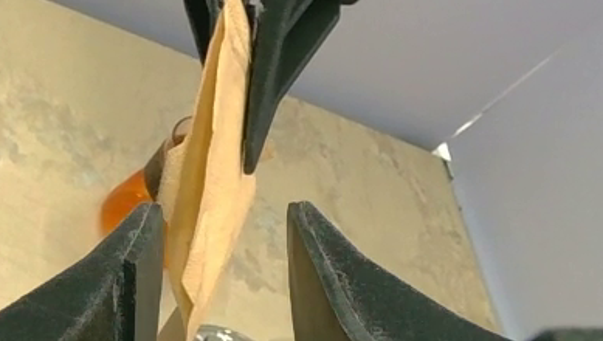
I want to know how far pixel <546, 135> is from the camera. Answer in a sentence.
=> The depth is 36.9 inches.
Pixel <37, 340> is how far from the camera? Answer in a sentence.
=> The depth is 2.8 inches.
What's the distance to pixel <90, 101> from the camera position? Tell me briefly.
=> Maybe 26.6 inches.
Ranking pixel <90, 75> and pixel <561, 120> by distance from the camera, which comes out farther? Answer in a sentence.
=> Pixel <561, 120> sits farther back.
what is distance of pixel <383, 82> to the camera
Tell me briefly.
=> About 37.6 inches.
